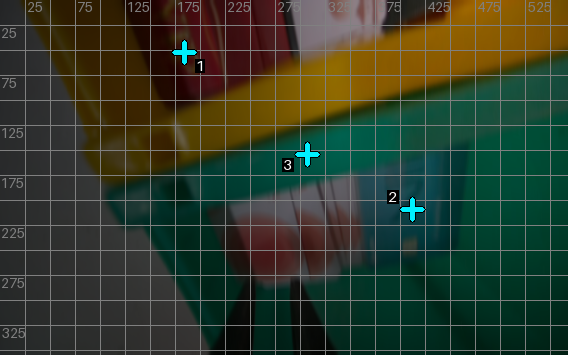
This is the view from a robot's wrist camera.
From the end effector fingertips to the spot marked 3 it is 7.6 cm.
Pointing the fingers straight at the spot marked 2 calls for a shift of 7.9 cm to the right and 2.3 cm up.
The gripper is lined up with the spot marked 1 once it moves 4.0 cm to the left and 9.5 cm up.
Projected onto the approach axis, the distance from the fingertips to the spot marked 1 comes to 4.6 cm.
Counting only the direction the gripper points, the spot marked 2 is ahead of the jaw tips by 2.9 cm.
